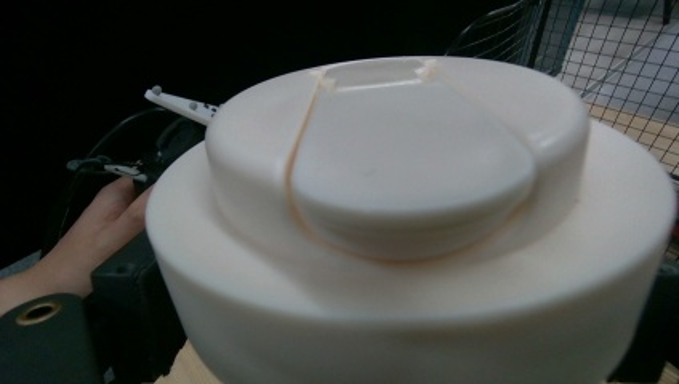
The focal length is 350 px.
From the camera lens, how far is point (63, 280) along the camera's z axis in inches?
9.58

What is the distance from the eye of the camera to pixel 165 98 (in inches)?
9.33

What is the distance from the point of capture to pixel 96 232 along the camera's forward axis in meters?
0.253

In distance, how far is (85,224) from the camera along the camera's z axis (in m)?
0.261

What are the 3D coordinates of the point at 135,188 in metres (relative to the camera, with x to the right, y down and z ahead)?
(-0.160, -0.003, 0.273)

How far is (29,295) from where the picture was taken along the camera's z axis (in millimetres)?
240

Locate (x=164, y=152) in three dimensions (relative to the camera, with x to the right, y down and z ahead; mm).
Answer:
(-126, -28, 250)

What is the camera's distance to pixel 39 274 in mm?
247

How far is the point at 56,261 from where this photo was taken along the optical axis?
0.821 feet

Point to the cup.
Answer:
(401, 210)

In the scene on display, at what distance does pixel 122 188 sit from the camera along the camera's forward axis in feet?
0.908
